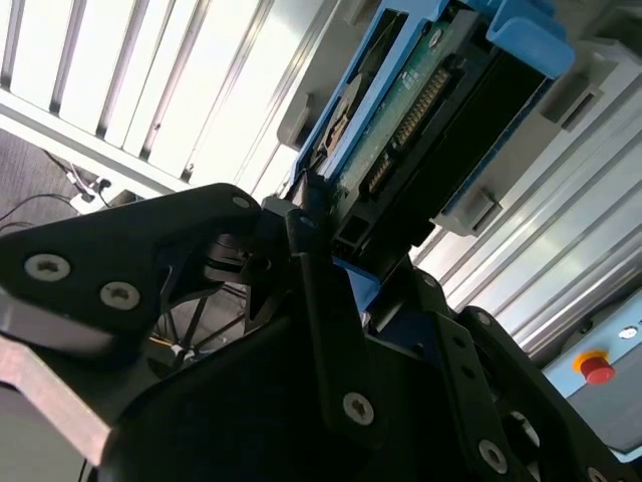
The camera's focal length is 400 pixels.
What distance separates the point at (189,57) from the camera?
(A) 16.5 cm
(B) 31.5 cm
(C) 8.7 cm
(B)

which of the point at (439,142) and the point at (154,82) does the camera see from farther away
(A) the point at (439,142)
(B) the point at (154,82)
(B)

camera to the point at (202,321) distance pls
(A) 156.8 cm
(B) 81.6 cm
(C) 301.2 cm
(A)

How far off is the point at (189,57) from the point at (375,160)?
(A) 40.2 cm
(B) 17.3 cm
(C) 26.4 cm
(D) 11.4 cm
(C)

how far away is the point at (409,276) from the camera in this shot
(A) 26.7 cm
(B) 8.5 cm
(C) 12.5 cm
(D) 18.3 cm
(C)

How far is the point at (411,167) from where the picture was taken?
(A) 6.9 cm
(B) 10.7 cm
(B)

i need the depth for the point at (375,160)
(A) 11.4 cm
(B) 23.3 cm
(A)

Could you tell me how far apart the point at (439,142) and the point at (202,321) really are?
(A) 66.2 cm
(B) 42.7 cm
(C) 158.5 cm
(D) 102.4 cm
(C)

